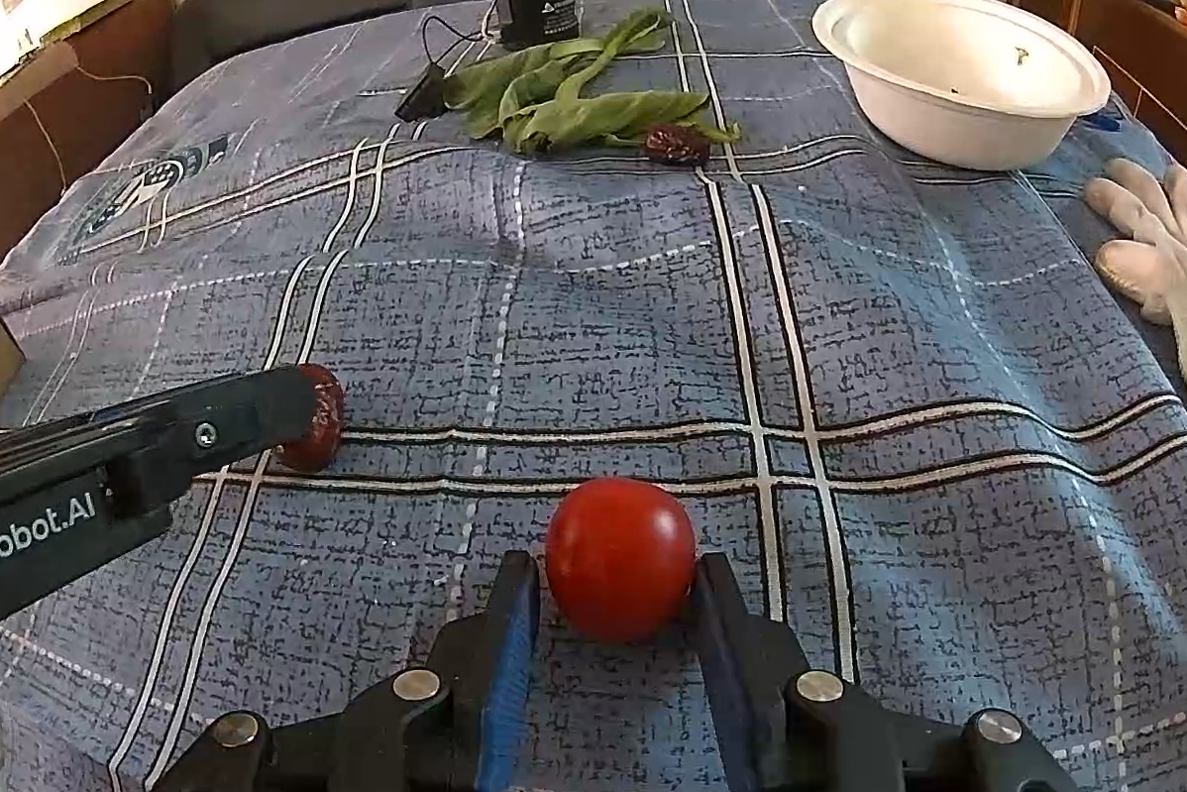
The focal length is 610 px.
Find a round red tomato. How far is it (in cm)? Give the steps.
Position in the image: (620, 556)
Edge pixels: (620, 478), (620, 642)
Span in the image = 642 - 478 = 164 px
Actual span ~ 3.2 cm
Depth = focal length * actual span / span in the image = 610 * 3.2 / 164 = 11.9 cm
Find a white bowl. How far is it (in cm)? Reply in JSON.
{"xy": [965, 75], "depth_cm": 25.1}
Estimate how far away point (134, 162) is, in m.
0.37
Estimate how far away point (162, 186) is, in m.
0.32
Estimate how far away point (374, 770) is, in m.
0.06
